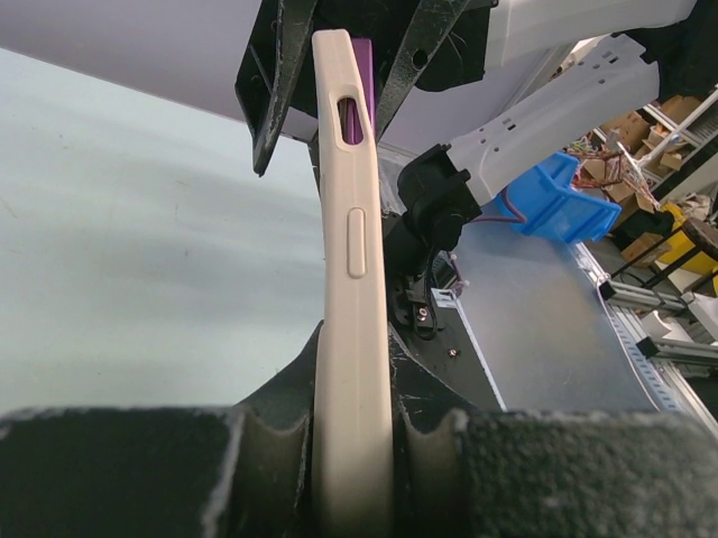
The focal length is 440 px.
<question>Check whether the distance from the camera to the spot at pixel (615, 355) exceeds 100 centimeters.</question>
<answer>No</answer>
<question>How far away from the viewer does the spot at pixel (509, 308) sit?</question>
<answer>~61.3 centimeters</answer>
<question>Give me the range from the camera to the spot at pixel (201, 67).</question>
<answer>~61.2 centimeters</answer>
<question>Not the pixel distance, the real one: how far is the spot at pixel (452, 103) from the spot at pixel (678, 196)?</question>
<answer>~380.2 centimeters</answer>
